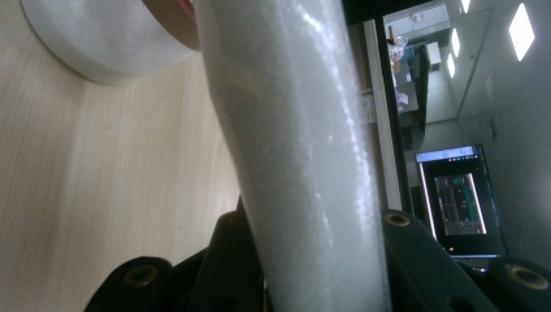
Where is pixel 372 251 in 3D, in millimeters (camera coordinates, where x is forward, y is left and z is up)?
(62, -21, -21)

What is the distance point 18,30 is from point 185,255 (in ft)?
0.577

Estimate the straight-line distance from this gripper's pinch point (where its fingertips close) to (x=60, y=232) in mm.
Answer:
133

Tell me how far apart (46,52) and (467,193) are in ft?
9.270

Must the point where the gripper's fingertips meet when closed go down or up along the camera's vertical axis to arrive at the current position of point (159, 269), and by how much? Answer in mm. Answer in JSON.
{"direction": "down", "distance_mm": 19}

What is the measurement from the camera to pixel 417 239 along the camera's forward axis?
2.66 inches

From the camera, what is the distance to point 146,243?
195 mm

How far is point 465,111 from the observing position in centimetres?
304.0

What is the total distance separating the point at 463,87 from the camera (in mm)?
3037

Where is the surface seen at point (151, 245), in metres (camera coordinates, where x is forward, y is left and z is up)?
(0.199, 0.087, -0.063)

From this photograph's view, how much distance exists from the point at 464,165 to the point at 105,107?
2.832 metres

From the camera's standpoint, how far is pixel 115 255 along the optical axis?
0.571 feet

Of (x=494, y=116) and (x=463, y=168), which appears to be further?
(x=494, y=116)

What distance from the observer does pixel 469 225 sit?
2.296 meters

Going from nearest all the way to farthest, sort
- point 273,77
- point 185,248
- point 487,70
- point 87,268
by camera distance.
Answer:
point 273,77 → point 87,268 → point 185,248 → point 487,70

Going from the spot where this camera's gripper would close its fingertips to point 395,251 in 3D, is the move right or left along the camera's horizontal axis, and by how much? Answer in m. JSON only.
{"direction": "right", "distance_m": 0.019}

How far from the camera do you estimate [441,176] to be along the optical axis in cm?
242.5

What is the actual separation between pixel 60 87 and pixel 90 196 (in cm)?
6.5

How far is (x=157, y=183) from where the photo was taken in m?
0.213

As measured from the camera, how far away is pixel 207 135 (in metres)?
0.276

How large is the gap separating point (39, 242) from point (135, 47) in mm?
111

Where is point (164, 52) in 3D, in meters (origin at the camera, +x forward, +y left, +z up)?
(0.155, 0.061, 0.057)

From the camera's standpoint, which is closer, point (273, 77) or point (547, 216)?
point (273, 77)

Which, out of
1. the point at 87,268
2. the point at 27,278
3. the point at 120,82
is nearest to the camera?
the point at 27,278

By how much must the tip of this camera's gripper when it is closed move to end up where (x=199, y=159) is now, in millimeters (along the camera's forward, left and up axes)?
(147, 78, 4)

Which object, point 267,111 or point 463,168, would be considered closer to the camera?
point 267,111

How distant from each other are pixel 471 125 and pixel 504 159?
46.3cm
